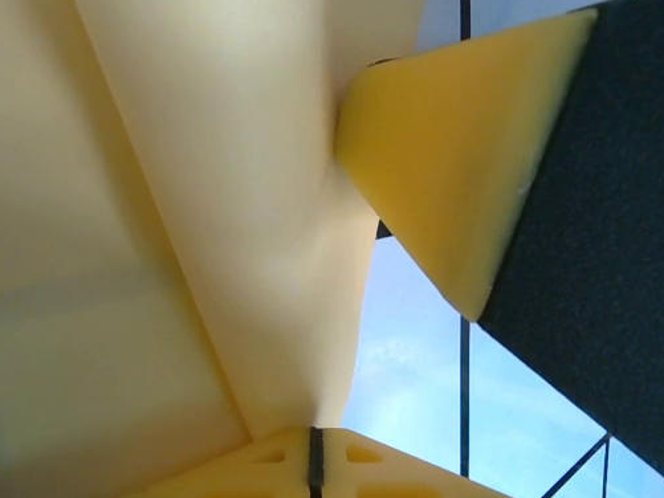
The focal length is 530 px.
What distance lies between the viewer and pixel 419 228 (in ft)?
0.22

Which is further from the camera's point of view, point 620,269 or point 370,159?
point 370,159

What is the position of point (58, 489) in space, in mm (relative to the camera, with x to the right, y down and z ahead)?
(-35, 31, 65)

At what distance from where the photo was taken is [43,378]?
63 millimetres

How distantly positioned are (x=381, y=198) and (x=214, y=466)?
0.04 metres

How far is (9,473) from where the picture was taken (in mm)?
61

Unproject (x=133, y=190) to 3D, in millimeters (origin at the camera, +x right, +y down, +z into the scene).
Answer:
(-26, -8, 69)

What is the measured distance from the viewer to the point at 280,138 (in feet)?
0.26

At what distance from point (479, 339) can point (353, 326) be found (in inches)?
1.84

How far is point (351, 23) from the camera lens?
0.301ft

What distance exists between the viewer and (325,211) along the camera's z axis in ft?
0.29

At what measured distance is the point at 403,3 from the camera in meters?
0.10

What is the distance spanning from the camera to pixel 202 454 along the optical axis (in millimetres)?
80

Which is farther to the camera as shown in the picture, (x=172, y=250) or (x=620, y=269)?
(x=172, y=250)

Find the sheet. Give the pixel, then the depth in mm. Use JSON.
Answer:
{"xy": [233, 200], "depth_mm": 75}

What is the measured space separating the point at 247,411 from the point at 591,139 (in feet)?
0.21

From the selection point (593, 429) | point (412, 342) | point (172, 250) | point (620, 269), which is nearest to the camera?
point (620, 269)
